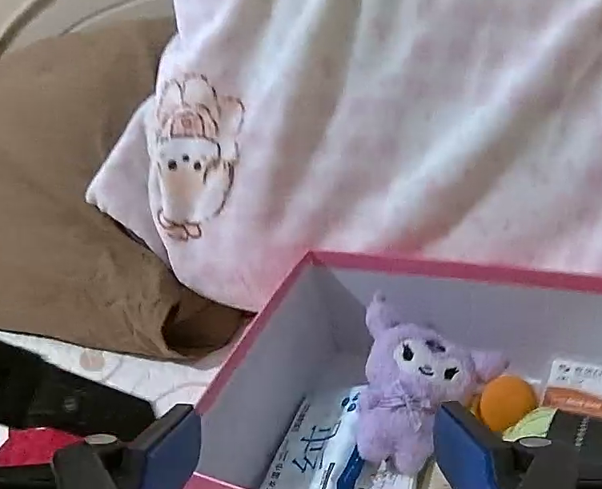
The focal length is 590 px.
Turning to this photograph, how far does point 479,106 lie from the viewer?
0.396 metres

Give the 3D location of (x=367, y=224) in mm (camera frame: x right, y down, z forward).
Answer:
(51, -15, 454)

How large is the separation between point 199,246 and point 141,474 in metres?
0.419

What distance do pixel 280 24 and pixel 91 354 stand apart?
37.0 centimetres

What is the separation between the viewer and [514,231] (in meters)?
0.410

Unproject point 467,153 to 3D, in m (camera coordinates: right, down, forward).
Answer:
(0.117, -0.065, 0.405)

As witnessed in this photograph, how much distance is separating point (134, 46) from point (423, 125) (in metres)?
0.322

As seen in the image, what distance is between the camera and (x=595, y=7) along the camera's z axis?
0.336 metres

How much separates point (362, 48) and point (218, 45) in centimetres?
11.7

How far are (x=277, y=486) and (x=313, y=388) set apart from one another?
10.4 centimetres

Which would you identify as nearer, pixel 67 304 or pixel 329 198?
pixel 329 198

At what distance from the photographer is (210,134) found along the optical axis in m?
0.480

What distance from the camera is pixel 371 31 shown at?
0.412 meters

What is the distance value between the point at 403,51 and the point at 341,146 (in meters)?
0.086

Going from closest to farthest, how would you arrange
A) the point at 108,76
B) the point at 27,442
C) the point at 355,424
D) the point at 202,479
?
1. the point at 202,479
2. the point at 355,424
3. the point at 27,442
4. the point at 108,76

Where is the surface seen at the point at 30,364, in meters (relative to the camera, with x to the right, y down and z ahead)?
(-0.067, 0.029, 0.135)

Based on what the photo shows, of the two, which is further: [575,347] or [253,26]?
[253,26]

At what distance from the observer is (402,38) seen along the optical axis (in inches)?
15.99

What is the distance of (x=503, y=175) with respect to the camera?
40.4 cm

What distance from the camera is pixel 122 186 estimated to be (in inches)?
21.02

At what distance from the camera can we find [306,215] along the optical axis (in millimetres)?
468

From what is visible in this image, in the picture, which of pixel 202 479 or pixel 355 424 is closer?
pixel 202 479

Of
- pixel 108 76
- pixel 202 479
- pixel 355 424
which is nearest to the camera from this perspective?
pixel 202 479
